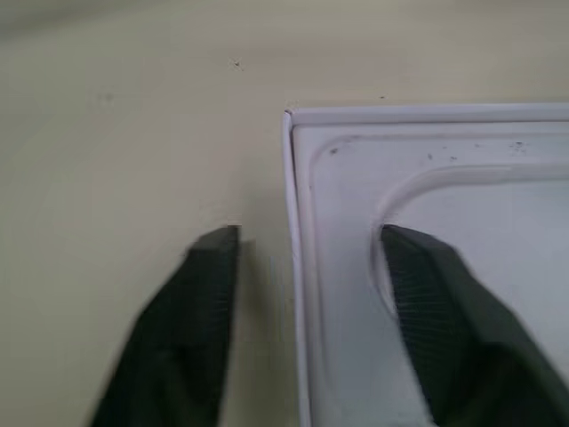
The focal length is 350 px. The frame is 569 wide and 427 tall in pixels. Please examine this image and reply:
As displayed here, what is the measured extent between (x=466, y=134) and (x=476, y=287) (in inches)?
2.77

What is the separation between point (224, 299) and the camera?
0.253 ft

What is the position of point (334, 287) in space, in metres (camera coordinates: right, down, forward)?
(0.015, 0.021, 0.098)

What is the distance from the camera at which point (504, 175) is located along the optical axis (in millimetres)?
117

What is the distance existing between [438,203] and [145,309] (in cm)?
9.2

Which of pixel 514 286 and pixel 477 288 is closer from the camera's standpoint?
pixel 477 288

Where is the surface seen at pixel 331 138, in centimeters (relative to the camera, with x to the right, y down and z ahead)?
(1.7, -2.4, 11.4)

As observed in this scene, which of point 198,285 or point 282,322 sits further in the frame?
point 282,322

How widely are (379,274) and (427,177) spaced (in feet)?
0.122

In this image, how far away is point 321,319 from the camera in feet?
0.308

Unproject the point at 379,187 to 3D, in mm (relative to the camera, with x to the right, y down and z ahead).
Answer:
(31, -8, 111)

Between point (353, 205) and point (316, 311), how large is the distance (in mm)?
34

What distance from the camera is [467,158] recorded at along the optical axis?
0.382 ft

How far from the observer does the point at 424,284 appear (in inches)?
2.93

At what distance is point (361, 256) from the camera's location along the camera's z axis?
0.103 metres

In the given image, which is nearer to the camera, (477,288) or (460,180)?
(477,288)

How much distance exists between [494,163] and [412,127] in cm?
3.0

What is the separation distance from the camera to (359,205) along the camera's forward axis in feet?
0.356

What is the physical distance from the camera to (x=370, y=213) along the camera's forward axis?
4.25 inches

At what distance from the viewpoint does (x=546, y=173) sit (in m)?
0.118
